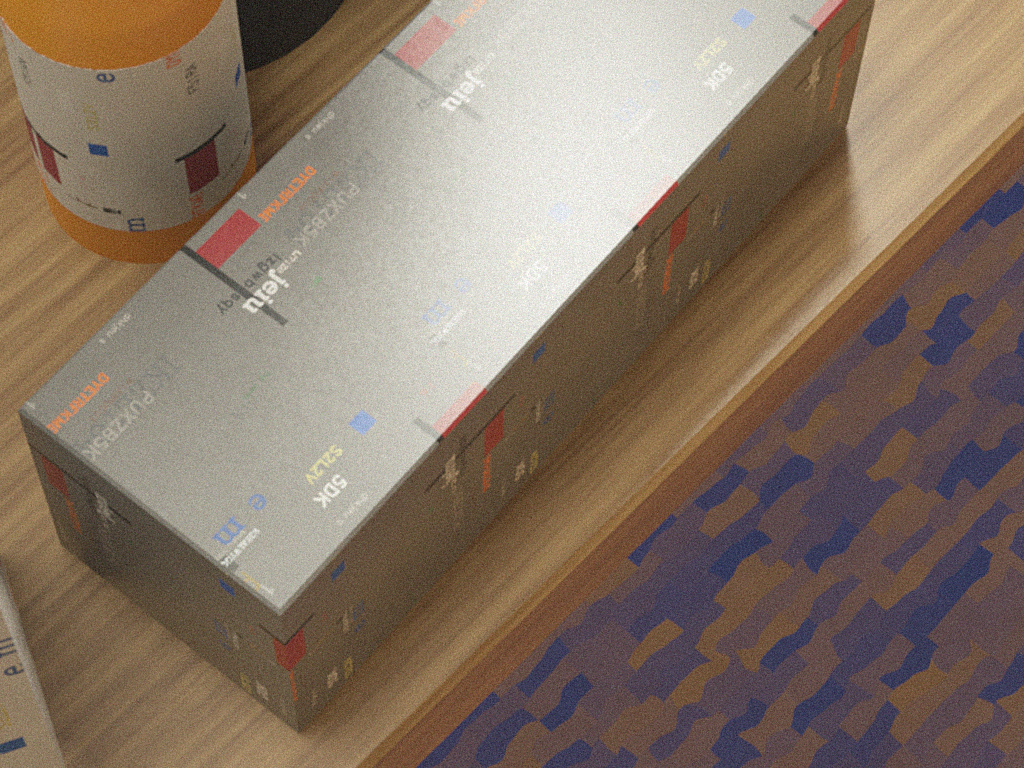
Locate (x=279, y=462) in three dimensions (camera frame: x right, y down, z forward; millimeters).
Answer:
(-46, 15, 544)

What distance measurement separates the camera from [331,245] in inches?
22.31

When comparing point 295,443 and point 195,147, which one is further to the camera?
point 195,147

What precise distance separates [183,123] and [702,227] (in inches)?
4.57

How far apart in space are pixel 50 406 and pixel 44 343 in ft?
0.28

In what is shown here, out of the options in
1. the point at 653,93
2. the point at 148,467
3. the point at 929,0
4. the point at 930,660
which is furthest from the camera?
the point at 930,660

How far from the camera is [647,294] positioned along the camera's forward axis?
1.988ft

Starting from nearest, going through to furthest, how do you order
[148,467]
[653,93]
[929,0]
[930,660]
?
1. [148,467]
2. [653,93]
3. [929,0]
4. [930,660]

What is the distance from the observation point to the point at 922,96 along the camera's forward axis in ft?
2.18

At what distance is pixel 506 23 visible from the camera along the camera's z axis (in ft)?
1.94

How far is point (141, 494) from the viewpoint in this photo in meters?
0.54

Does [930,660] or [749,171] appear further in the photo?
[930,660]

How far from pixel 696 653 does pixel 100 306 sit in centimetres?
71.9

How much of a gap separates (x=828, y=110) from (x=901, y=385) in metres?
0.76

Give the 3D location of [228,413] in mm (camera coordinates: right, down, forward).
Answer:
(-56, 6, 549)

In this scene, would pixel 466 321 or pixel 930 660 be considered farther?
pixel 930 660

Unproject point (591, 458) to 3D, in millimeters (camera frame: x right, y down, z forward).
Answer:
(18, 17, 620)

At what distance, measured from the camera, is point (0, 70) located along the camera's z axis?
665 mm

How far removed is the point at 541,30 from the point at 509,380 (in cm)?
8.2

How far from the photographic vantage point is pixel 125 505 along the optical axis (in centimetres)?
54.7

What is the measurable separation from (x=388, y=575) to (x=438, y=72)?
10.7 centimetres

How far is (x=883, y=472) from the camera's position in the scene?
136.1 cm

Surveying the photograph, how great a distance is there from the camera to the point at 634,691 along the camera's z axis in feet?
4.29
